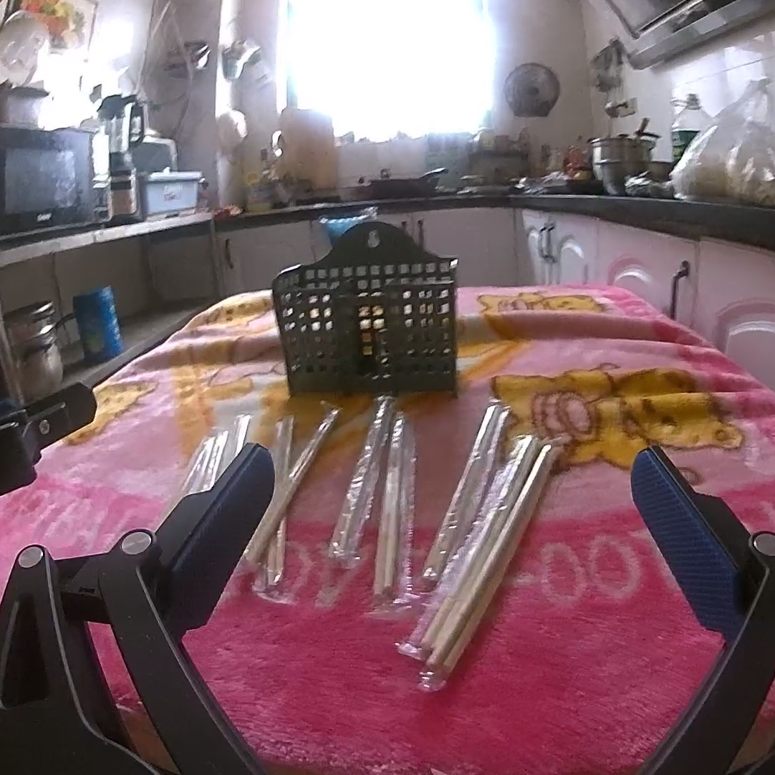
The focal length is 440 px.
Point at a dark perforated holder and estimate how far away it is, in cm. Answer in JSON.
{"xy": [367, 328], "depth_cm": 40.9}
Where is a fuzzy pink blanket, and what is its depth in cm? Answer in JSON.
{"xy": [328, 682], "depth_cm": 13.6}
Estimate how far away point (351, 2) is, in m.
1.957
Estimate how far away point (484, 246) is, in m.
1.752
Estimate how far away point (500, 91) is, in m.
2.061
